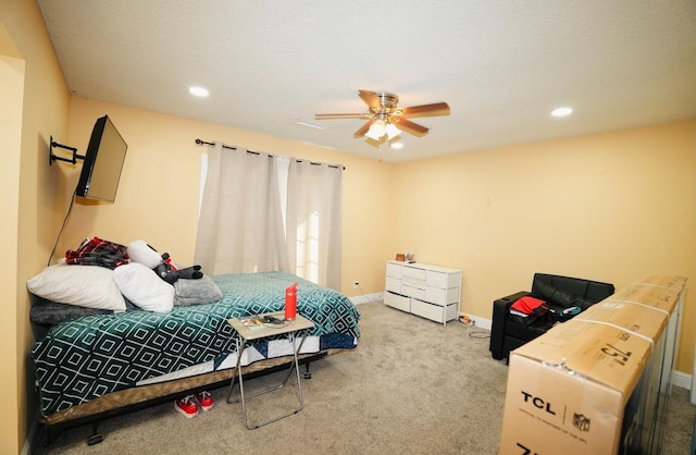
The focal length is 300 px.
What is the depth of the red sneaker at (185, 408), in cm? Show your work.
Edge pixels: (174, 406), (198, 406)
Physical size across the view ~ 16.3 cm
Size in the image = 198 - 174 = 24 px
Depth = focal length * physical size / size in the image = 300 * 16.3 / 24 = 203.8 cm
